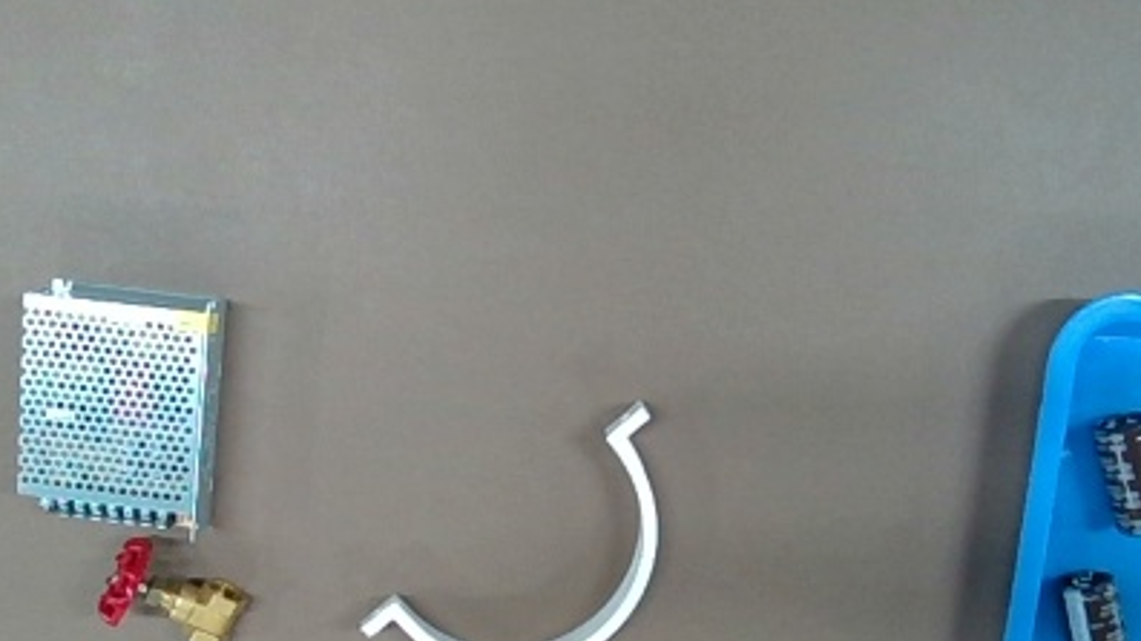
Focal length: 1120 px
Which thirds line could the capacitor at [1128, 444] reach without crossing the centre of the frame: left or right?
right
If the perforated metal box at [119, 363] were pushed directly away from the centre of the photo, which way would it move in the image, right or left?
left
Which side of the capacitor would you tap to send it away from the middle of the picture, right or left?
left
